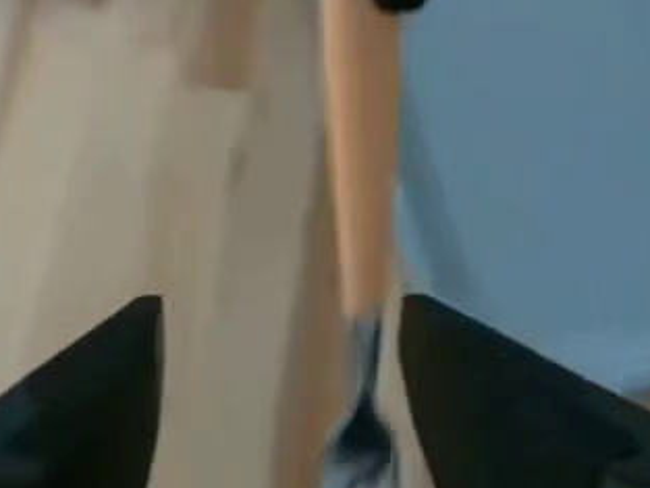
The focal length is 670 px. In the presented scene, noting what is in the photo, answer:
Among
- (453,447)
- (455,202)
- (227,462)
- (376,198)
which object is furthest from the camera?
(455,202)

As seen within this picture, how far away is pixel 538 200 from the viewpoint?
1.172ft

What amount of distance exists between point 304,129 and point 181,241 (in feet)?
0.295

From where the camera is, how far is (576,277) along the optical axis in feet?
1.143

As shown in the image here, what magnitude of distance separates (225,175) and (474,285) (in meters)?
0.140

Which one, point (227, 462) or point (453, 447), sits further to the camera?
point (227, 462)

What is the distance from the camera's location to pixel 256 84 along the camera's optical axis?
0.372 meters

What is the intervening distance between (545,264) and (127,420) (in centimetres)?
30.1

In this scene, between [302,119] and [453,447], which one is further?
[302,119]

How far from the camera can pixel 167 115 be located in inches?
14.45

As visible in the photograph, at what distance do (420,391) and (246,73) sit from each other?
30.2 cm

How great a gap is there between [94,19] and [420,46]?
190 mm

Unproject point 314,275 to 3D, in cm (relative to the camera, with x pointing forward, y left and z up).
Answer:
(34.8, 0.7, -1.6)

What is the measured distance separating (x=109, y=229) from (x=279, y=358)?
11.4cm

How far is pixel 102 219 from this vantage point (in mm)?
353

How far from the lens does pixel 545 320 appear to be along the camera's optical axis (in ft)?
1.127

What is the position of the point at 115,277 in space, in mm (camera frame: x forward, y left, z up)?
(346, 111, -18)

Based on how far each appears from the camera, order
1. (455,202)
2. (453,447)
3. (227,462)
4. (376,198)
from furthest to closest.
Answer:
(455,202) > (227,462) > (376,198) > (453,447)

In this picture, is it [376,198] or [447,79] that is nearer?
[376,198]

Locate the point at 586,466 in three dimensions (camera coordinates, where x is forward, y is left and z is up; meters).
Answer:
(0.066, -0.023, -0.020)

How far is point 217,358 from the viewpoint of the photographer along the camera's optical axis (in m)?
0.338

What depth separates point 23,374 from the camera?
334 mm

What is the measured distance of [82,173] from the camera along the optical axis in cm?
35.8
